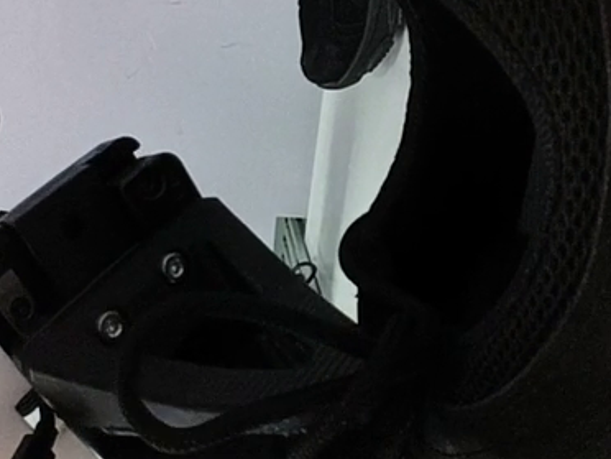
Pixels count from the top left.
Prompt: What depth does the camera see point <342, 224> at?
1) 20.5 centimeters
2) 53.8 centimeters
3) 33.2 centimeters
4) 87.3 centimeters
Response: 2) 53.8 centimeters

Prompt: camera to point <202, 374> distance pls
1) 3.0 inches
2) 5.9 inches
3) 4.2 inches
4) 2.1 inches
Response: 3) 4.2 inches

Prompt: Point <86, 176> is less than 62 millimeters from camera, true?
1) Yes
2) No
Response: 2) No

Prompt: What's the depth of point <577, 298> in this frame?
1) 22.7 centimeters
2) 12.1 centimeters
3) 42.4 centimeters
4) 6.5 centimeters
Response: 4) 6.5 centimeters

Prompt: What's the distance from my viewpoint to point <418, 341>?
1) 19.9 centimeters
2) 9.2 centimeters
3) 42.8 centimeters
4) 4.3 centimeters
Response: 2) 9.2 centimeters

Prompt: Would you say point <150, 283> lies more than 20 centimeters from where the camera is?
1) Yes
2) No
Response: 2) No

